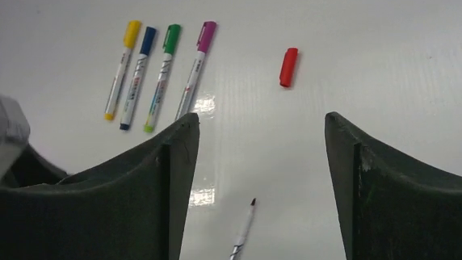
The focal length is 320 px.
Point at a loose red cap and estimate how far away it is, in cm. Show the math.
Position in the image: (288, 66)
Opposite edges: (284, 87), (292, 48)
Size in pixels = √((292 − 284)² + (87 − 48)²) = 40 px
Real size ≈ 4.3 cm
Depth = focal length × real size / size in pixels = 320 × 4.3 / 40 = 34.4 cm
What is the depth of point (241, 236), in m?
0.301
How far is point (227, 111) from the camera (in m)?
0.352
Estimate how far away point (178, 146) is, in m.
0.114
